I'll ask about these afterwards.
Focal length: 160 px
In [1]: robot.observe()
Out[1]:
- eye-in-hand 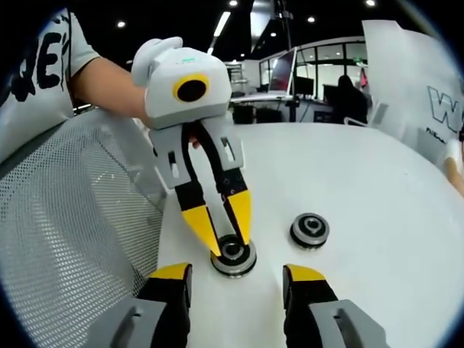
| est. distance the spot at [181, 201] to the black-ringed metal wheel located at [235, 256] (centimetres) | 6.6 |
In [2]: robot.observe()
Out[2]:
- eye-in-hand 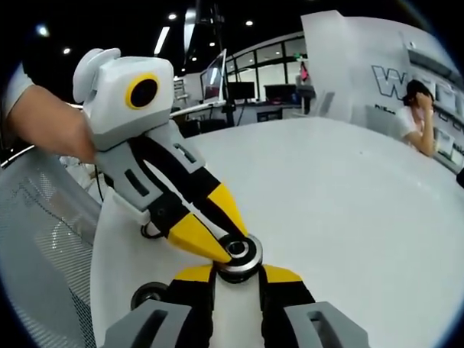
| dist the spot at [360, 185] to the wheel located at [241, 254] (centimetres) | 23.4 |
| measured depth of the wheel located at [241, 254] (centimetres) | 11.3 |
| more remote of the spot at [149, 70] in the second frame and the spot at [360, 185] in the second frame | spot at [360, 185] in the second frame |
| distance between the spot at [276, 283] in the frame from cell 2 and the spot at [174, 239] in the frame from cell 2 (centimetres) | 7.0 |
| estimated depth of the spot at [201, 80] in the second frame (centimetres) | 432.0 |
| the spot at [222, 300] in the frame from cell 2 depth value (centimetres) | 9.5 |
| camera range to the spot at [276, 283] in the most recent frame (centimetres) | 7.5 |
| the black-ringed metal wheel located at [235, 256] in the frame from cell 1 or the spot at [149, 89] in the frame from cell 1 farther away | black-ringed metal wheel located at [235, 256] in the frame from cell 1 |
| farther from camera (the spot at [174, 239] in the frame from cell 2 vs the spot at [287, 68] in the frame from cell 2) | spot at [287, 68] in the frame from cell 2 |
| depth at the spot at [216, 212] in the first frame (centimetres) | 20.4 |
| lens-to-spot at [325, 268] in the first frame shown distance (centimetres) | 11.9 |
